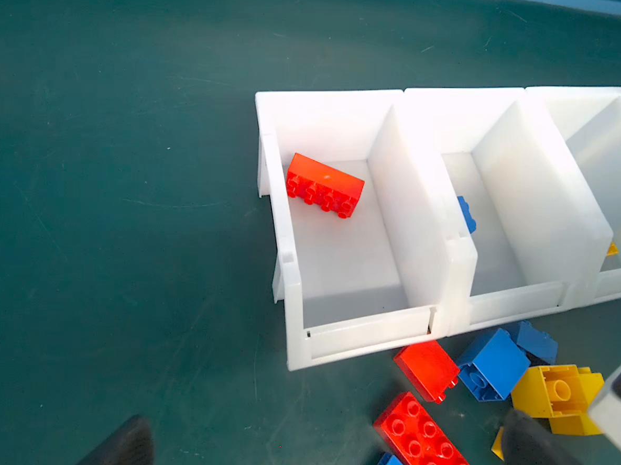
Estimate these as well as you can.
Does the hand show up to the left of the blue lego at 494,364 in the frame? True or false?
=> true
are my fingertips right of the long red lego at 407,427? True or false?
=> false
Moving 0.3 m along the pointing direction, do the gripper's fingertips overshoot the blue lego at 494,364? True or false?
=> true
